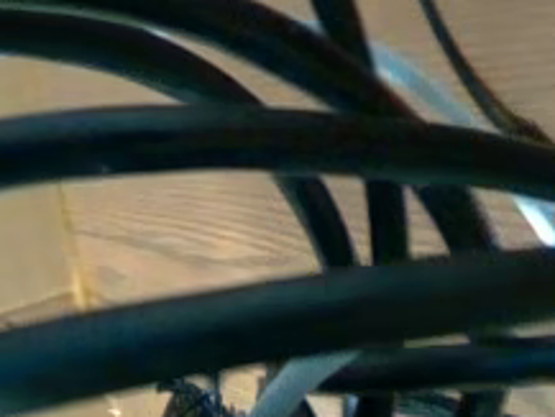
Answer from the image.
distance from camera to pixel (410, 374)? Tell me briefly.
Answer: About 10.1 cm.
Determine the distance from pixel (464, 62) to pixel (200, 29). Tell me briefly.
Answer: About 26.9 cm, straight-line.
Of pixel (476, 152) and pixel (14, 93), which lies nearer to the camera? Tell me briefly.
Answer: Looks like pixel (476, 152).
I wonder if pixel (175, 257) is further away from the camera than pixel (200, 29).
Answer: yes
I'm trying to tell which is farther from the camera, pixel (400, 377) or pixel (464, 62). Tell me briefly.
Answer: It's pixel (464, 62).
